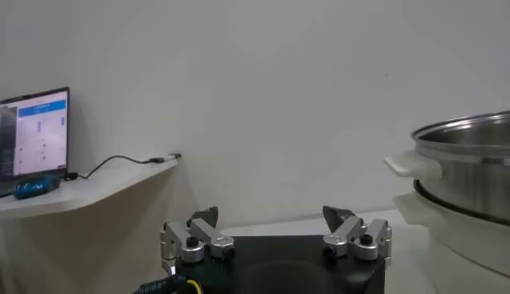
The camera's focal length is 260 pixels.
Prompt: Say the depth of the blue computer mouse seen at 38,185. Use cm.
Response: 47.4 centimeters

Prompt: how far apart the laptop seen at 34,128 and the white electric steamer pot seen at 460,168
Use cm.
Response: 93.8 centimeters

